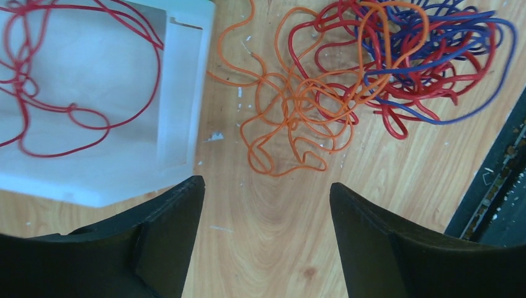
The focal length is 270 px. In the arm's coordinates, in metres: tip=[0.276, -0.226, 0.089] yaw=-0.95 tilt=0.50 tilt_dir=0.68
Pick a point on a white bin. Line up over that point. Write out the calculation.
White bin: at (93, 71)
Spot straight below the gripper: (270, 140)
Offset right in the image ≈ -0.130 m
Offset up in the image ≈ 0.054 m
Image right, in the arm's axes = (cos(yaw), sin(yaw)) = (cos(-0.95), sin(-0.95)) = (0.582, -0.813)
Image up, in the arm's axes = (-sin(yaw), cos(yaw)) = (0.813, 0.582)
Move = offset right · image right + offset up · image up = -0.130 · (0.582, -0.813) + 0.054 · (0.813, 0.582) = (-0.032, 0.137) m
Target = tip + move = (0.276, -0.226) + (-0.032, 0.137) = (0.244, -0.089) m
Length of the move = √((-0.032)² + 0.137²) = 0.141 m
Lined up to begin with (within 0.02 m)? 0.141 ≥ 0.02, so no
